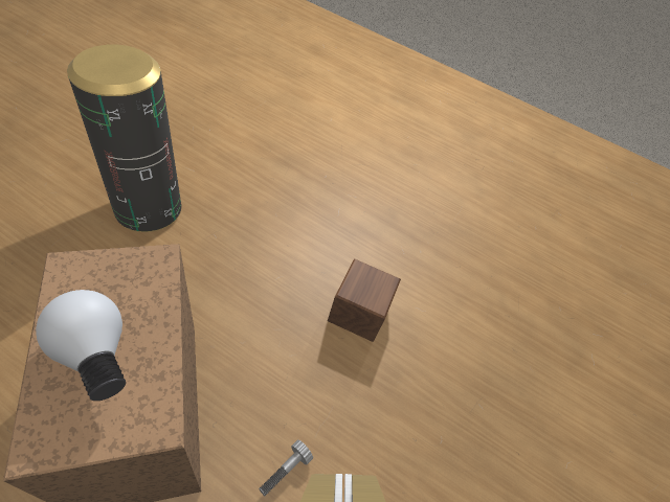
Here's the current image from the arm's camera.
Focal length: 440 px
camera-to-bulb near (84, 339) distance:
17.4 cm
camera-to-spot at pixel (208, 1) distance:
61.7 cm
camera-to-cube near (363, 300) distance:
31.1 cm
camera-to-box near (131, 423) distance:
18.2 cm
